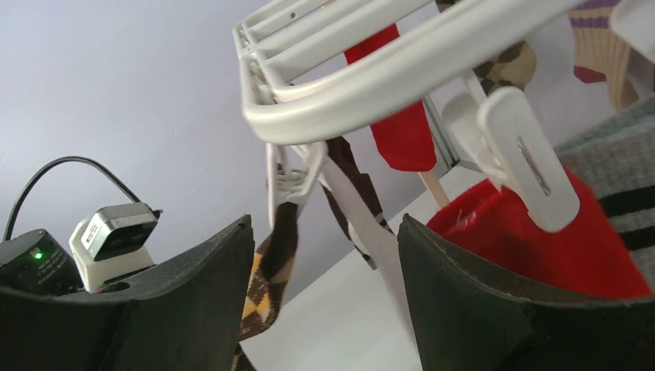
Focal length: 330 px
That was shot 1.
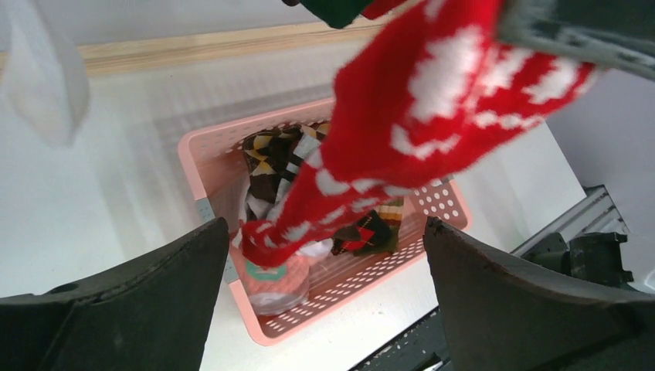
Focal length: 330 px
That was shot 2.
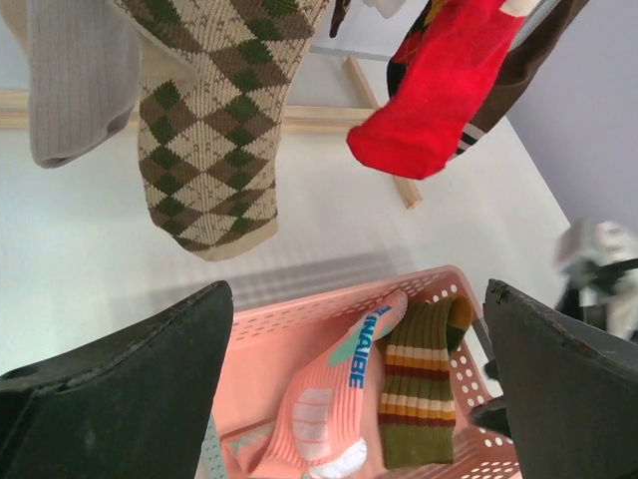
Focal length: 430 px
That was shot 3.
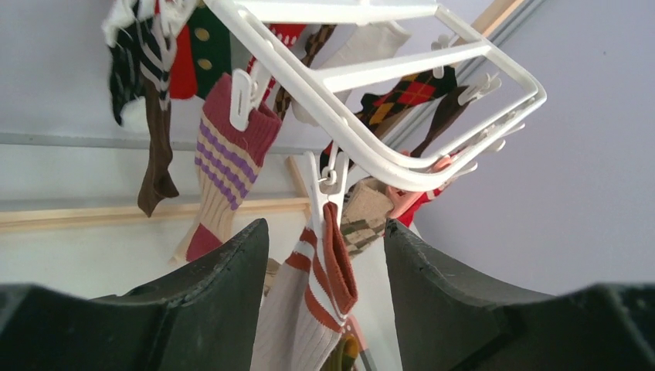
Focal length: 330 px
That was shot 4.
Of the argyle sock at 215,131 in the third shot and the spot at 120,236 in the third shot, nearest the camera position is the argyle sock at 215,131 in the third shot.
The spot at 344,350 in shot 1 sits 0.593 m from the camera.
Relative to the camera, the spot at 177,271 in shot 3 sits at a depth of 0.433 m.
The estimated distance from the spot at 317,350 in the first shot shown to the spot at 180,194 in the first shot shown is 0.425 m.
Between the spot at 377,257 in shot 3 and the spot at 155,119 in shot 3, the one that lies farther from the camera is the spot at 377,257 in shot 3.
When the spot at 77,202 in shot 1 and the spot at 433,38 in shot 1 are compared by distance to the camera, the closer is the spot at 433,38 in shot 1.
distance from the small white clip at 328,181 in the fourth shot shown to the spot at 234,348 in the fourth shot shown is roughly 0.123 m
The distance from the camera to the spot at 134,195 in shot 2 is 0.353 m.
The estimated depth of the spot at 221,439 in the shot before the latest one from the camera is 0.373 m.
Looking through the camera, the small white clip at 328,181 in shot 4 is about 0.203 m away.
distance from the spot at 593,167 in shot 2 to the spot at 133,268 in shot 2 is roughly 0.857 m
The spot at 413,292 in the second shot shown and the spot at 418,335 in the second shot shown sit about 0.054 m from each other.
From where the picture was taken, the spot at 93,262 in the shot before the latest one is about 0.408 m away.
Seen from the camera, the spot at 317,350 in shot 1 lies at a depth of 0.627 m.
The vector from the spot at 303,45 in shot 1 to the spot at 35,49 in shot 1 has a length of 0.675 m.
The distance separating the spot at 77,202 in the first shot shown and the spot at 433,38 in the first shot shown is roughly 0.789 m.
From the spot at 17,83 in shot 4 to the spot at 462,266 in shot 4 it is 0.632 m.
